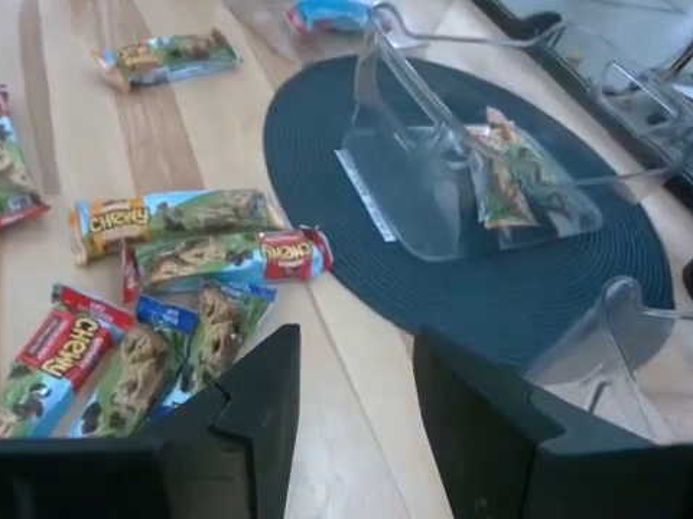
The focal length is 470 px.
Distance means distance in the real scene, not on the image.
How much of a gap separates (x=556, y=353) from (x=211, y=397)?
0.22m

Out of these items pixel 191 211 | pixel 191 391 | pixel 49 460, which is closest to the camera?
pixel 49 460

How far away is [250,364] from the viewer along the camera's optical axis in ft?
0.27

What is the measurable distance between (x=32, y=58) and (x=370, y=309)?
32.8 centimetres

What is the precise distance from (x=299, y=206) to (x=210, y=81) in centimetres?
15.8

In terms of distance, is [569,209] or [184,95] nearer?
[184,95]

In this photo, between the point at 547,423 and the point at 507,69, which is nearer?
the point at 547,423

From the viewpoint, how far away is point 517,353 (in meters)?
0.32

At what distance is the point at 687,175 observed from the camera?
0.53 m

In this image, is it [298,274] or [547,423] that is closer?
[547,423]

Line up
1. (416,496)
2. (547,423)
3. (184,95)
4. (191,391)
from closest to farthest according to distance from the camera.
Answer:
(547,423) < (191,391) < (416,496) < (184,95)

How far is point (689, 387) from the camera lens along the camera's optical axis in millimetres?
349

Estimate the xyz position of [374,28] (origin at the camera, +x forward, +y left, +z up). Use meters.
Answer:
(0.309, -0.018, 0.152)

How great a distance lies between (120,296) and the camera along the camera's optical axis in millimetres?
252

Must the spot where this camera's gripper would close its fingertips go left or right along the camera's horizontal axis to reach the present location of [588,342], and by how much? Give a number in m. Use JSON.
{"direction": "right", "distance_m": 0.106}

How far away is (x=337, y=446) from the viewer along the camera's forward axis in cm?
24.0

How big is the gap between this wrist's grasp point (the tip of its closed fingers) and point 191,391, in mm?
131

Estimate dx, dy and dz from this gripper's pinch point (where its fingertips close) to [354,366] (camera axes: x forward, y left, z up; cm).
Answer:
(16.2, -0.1, -4.3)

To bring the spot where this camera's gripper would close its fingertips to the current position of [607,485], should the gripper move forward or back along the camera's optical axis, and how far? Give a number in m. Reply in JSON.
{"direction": "back", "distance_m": 0.062}

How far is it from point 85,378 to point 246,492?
19.6 cm

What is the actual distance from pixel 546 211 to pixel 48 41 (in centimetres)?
43.6

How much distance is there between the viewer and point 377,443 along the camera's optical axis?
248 millimetres

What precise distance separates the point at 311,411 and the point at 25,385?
0.441 ft

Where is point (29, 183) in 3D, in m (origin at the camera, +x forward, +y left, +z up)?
(0.262, 0.186, 0.045)

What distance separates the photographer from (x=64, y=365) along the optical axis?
8.05 inches

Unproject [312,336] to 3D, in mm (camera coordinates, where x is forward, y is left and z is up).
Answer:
(276, 20, -46)

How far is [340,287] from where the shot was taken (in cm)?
30.5
